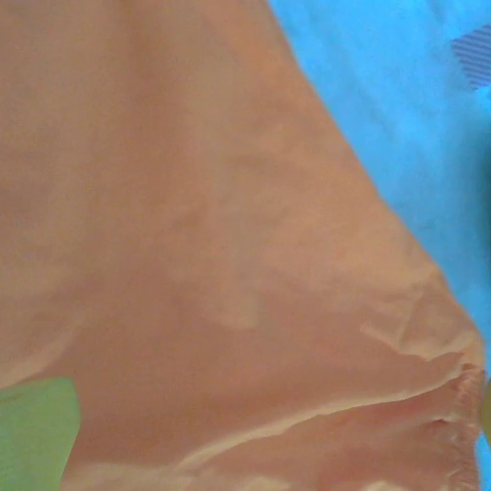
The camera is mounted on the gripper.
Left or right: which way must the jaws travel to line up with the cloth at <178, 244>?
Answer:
Left
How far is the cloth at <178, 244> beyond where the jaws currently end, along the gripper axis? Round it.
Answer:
14 cm
